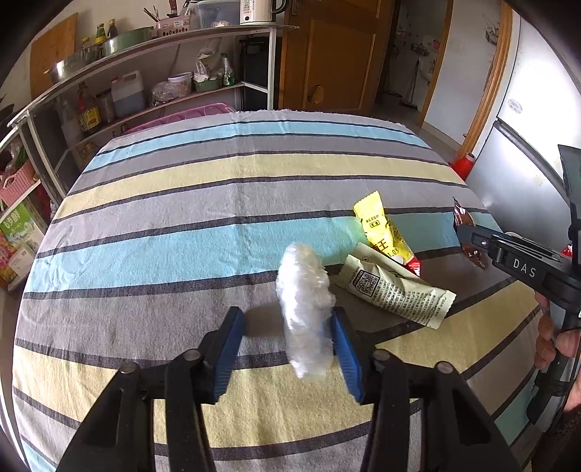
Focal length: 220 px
Comparing how far the spot at (435, 220) and the spot at (147, 354) are from the camera, the nearer is the spot at (147, 354).
The estimated depth of the spot at (320, 142) from the camera is 25.8 cm.
Along the camera's viewing axis, the spot at (381, 80) is 203.6 cm out.
Between the spot at (435, 220) and the spot at (137, 192), the distance is 30.7 cm.
The spot at (474, 303) has a depth from the camera of 13.6 cm.
Measured point to point, the spot at (147, 354) and the spot at (474, 303) are 24.5 cm apart.
The extra depth of the spot at (137, 192) over the spot at (236, 238) is 2.8 cm.
